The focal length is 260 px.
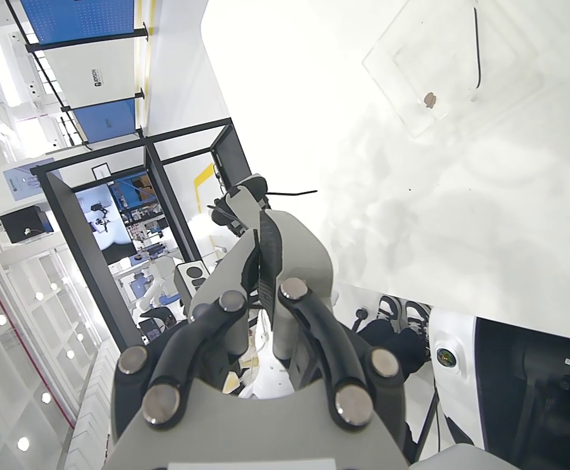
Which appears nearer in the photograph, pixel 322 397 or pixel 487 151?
pixel 322 397

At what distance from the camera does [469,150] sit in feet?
0.794

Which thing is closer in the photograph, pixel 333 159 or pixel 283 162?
pixel 333 159

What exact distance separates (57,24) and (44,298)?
13.928 ft

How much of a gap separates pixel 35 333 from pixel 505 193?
209.83 inches

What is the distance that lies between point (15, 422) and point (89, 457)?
106.6cm

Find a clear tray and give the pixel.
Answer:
(400, 64)

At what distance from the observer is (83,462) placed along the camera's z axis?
315.9 cm

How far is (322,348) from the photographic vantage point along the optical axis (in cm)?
7.5

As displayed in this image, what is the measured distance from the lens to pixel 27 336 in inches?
133.82

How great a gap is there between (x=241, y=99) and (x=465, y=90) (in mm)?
445

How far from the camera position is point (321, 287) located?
0.094 meters

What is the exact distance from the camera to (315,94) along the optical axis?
36.5 cm

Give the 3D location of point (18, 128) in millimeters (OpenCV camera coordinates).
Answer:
(-4469, -1747, 3676)

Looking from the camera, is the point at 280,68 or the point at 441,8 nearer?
the point at 441,8

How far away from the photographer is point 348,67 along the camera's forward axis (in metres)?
0.300

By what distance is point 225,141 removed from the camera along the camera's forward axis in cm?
122.5

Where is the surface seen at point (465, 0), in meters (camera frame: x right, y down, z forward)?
(0.148, -0.189, 0.186)
